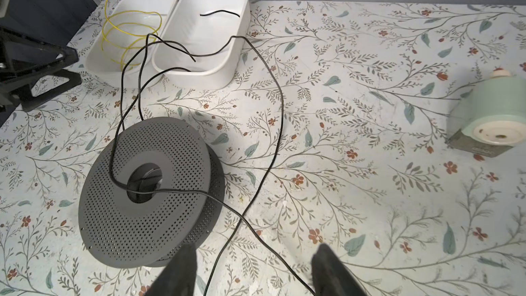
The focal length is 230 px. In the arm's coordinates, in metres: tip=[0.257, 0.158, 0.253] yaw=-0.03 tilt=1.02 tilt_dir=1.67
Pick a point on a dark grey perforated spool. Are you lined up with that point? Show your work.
Dark grey perforated spool: at (130, 234)
Going straight down, the gripper lands at: (288, 266)
Offset right in the picture ≈ -0.196 m
Offset up in the picture ≈ 0.035 m
Picture right, in the arm's axes = (cos(yaw), sin(yaw)) = (cos(-0.03), sin(-0.03)) = (1.000, -0.030)
Picture up, in the arm's axes = (-sin(yaw), cos(yaw)) = (0.030, 1.000)
Move = offset right × picture right + offset up × picture up = -0.196 × (1.000, -0.030) + 0.035 × (0.030, 1.000) = (-0.195, 0.041) m
New position = tip + move = (0.257, 0.158) + (-0.195, 0.041) = (0.062, 0.199) m
Length of the move = √((-0.195)² + 0.041²) = 0.199 m
Lined up (within 0.02 m)? 0.199 ≥ 0.02, so no
